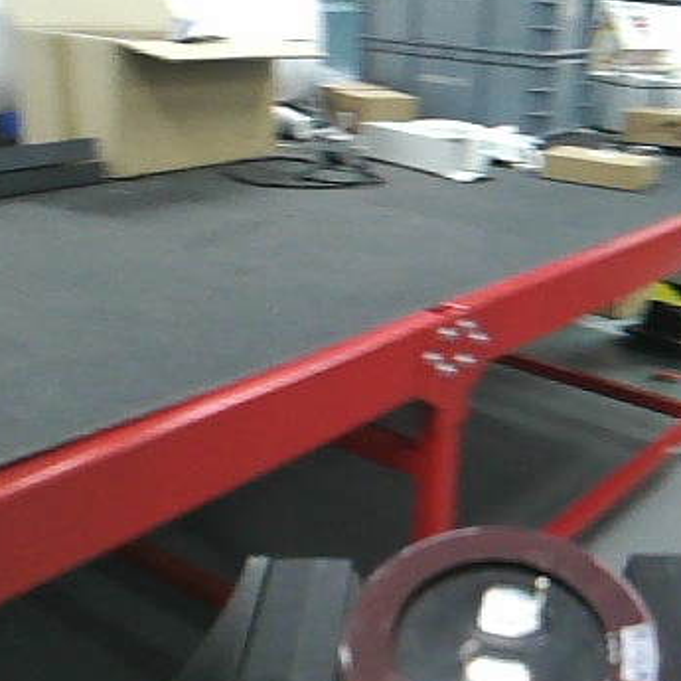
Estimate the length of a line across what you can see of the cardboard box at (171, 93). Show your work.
True size ≈ 57.5 cm
Opposite edges: (18, 36), (271, 131)
Size in the image = √((271 - 18)² + (131 - 36)²) = 270 px
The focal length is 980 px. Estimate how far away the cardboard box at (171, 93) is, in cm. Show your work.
Distance from the camera = focal length · true size / size in the image = 980 · 57.5 / 270 = 208.7 cm
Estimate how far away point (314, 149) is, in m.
2.460
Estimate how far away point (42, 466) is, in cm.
74.8
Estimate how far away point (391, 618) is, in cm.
9.8
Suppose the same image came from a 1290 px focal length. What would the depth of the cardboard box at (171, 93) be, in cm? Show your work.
Distance from the camera = focal length · true size / size in the image = 1290 · 57.5 / 270 = 274.7 cm
